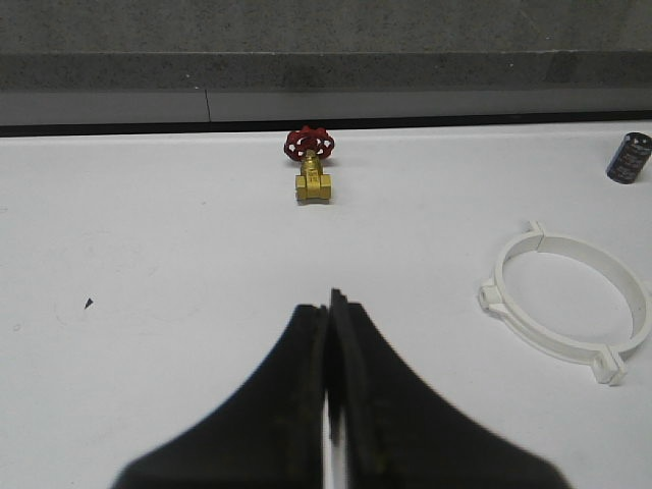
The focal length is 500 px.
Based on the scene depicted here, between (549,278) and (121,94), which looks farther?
(121,94)

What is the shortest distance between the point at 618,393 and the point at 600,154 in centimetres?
29.5

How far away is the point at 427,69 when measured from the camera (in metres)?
0.521

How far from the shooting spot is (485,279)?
428mm

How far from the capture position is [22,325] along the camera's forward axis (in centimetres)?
38.3

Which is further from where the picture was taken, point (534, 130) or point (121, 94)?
point (534, 130)

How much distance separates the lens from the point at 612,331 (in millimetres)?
393

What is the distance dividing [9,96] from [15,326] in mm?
273

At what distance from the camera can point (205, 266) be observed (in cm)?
42.9

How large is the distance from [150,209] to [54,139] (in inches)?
6.63

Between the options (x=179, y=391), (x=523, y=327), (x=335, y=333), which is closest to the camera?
(x=335, y=333)

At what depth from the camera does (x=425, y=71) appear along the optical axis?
52.2cm

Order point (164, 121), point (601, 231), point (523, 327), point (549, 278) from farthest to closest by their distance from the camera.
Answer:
point (164, 121) → point (601, 231) → point (549, 278) → point (523, 327)

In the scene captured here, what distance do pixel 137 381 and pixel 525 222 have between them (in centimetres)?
36.3

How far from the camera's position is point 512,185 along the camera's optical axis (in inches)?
20.24

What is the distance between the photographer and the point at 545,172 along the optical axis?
20.90 inches

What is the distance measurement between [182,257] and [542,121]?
1.455 ft

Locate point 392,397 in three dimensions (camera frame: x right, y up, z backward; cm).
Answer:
(1.0, -2.7, -7.8)

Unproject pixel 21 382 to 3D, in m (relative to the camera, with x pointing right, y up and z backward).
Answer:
(-0.212, -0.112, -0.350)

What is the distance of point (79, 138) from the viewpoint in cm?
55.2

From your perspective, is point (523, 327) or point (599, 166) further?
point (599, 166)

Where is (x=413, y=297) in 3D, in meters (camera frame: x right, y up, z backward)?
(0.071, -0.063, -0.411)

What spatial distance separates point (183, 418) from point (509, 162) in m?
0.408
